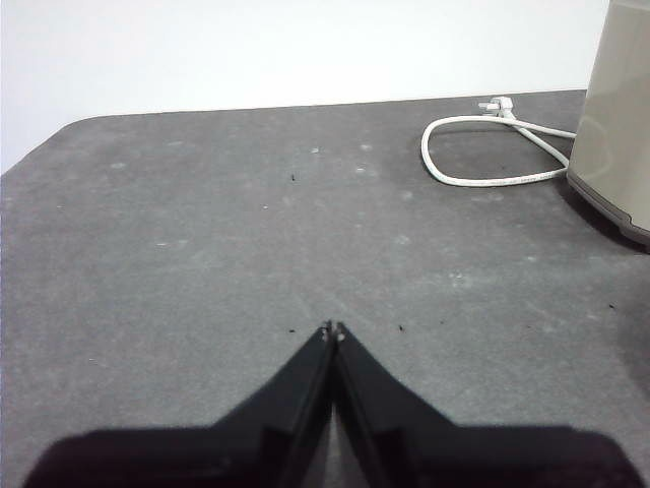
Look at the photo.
1. For this photo, is the point at <598, 320> or the point at <2, 135> closer to the camera?
The point at <598, 320> sits closer.
2. Which is nearer to the camera, would you say: the point at <314, 467> or the spot at <620, 132>?
the point at <314, 467>
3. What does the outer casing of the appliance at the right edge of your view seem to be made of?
Probably plastic.
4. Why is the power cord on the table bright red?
The cord on the table isn't red; it's white.
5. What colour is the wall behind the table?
The wall is white.
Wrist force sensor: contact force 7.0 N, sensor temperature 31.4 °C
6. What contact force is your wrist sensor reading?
My wrist sensor reads a contact force of 7.0 N.
